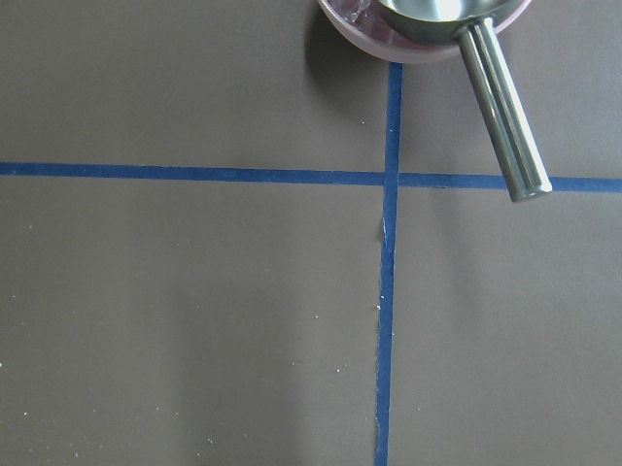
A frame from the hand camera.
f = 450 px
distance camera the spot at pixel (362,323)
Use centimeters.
33.5 cm

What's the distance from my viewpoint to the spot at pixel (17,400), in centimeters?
34.7 cm

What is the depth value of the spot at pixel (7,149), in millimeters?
346 mm

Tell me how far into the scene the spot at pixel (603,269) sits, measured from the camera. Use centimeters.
32.8 cm

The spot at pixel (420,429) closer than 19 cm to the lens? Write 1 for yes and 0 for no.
0

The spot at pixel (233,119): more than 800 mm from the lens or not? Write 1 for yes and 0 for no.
0

